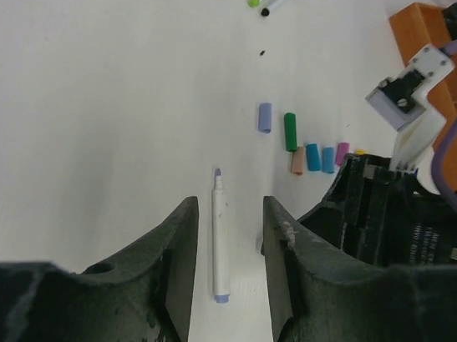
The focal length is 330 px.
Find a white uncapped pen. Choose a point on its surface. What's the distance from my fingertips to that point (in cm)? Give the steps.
Where the fingertips would meet: pixel (229, 203), depth: about 14.9 cm
White uncapped pen: pixel (220, 245), depth: about 28.1 cm
Ahead = object depth - fingertip depth = 28.1 - 14.9 = 13.2 cm
Right of the fingertips: about -1.0 cm
Down from the fingertips: about 5.4 cm
Distance = sqrt(ahead^2 + right^2 + down^2) = sqrt(13.2^2 + (-1.0)^2 + 5.4^2) = 14.3 cm
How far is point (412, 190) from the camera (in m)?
0.214
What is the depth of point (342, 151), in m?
0.393
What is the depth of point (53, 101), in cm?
23.3
